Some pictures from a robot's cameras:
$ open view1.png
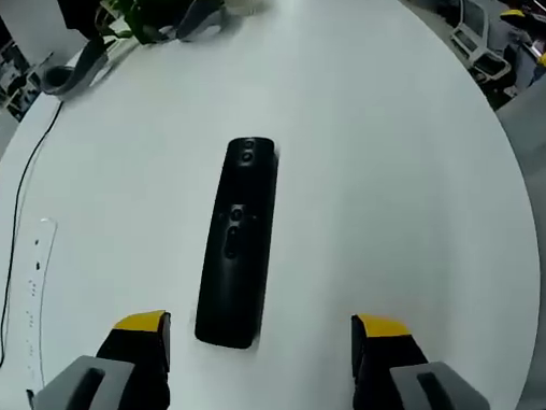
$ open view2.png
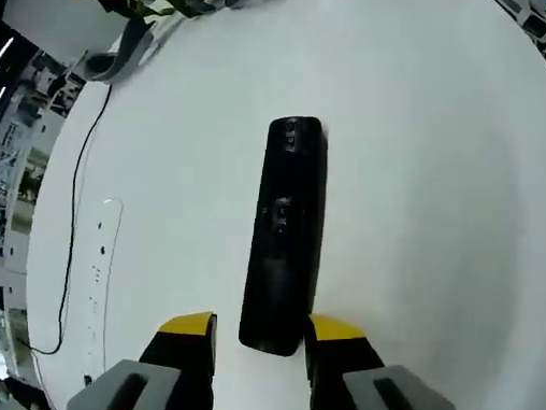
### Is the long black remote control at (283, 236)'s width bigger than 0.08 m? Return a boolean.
False

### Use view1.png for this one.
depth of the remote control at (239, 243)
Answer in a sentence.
It's roughly 0.146 m from the lens.

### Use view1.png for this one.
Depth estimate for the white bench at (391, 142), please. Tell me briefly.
0.180 m or so.

